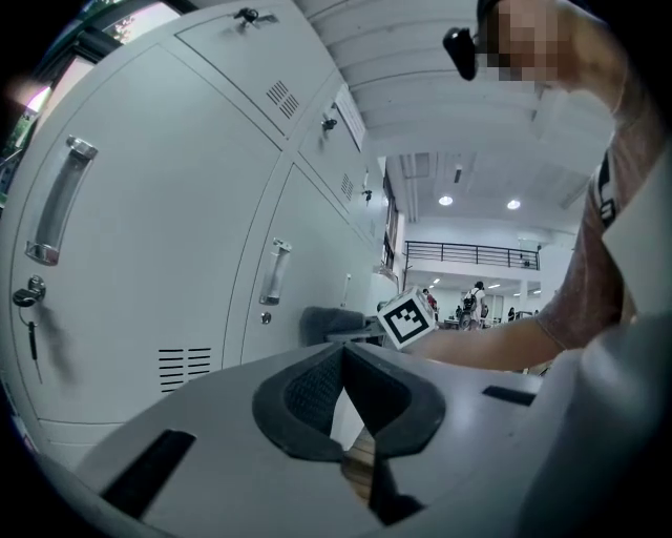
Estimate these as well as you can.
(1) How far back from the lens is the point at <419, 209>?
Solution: Approximately 596.3 centimetres.
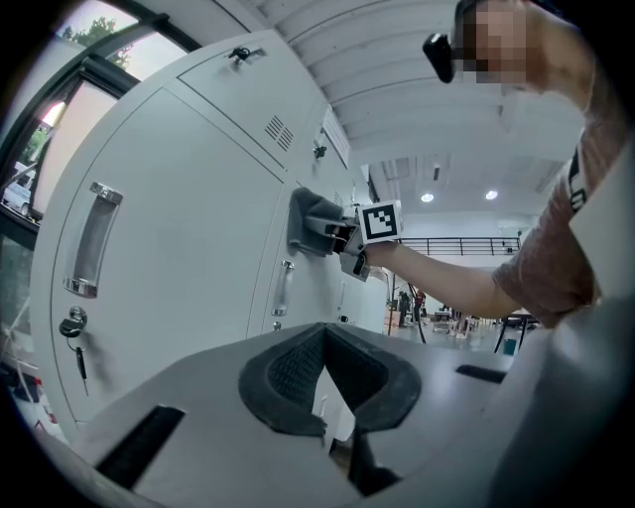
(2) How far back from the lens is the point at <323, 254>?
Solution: Approximately 34.0 centimetres.
